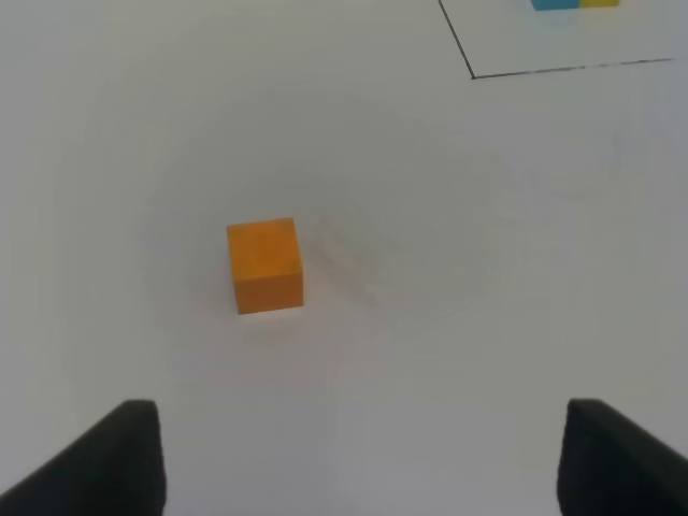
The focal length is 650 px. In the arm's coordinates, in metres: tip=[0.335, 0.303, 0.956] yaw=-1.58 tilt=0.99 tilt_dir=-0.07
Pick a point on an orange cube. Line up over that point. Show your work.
Orange cube: pixel (266, 266)
Spot straight below the gripper: below the picture
Offset right in the picture ≈ -0.032 m
Offset up in the picture ≈ 0.154 m
Picture right, in the arm's axes = (cos(yaw), sin(yaw)) = (cos(-1.58), sin(-1.58)) = (-0.009, -1.000)
Picture up, in the arm's axes = (-sin(yaw), cos(yaw)) = (1.000, -0.009)
Move = offset right × picture right + offset up × picture up = -0.032 × (-0.009, -1.000) + 0.154 × (1.000, -0.009) = (0.154, 0.031) m
New position = tip + move = (0.335, 0.303) + (0.154, 0.031) = (0.489, 0.334) m
Distance to move = √(0.154² + 0.031²) = 0.157 m
Lined up to begin with (within 0.02 m)? 0.157 ≥ 0.02, so no
